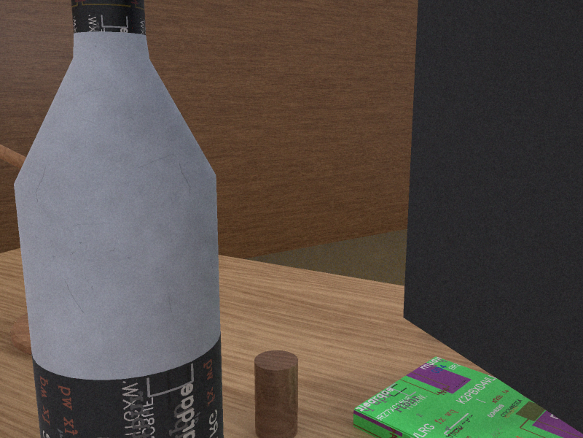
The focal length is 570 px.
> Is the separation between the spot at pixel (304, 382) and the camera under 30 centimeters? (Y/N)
N
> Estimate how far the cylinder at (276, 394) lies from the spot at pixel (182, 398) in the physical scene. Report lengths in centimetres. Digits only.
20
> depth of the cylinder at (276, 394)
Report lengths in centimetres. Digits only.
44
